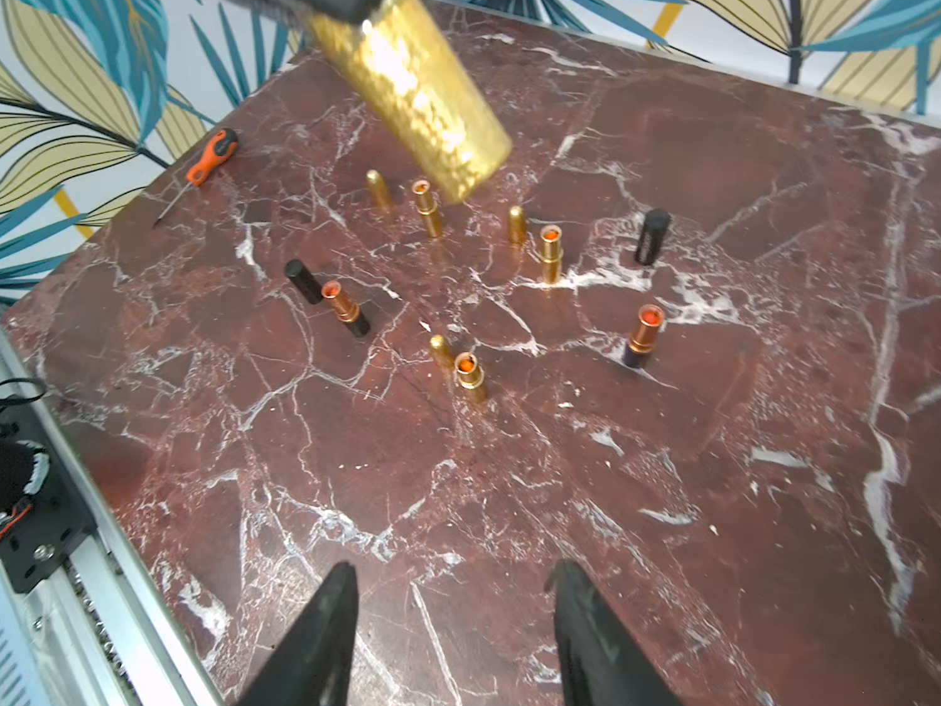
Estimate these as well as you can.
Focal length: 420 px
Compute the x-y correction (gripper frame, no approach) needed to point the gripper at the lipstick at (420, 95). 0.7 centimeters left / 9.1 centimeters up
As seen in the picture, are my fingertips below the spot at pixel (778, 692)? no
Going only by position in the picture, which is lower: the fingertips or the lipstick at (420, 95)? the fingertips
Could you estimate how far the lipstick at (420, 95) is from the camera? 8.1 centimeters
